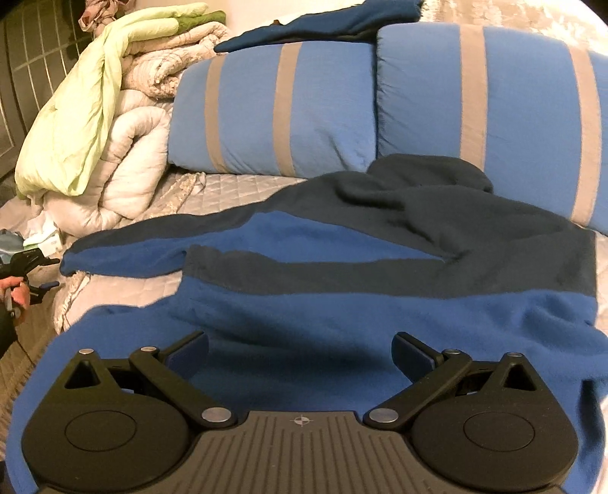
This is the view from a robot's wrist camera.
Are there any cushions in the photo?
Yes, there are cushions at the back.

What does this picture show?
A dark grey and blue garment is spread out in front of blue cushions with tan stripes, with folded bedding piled at the left and a black gripper in the foreground.

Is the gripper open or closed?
It is open.

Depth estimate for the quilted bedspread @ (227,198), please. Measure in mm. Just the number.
607

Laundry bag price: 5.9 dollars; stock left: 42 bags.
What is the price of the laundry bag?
5.9 dollars

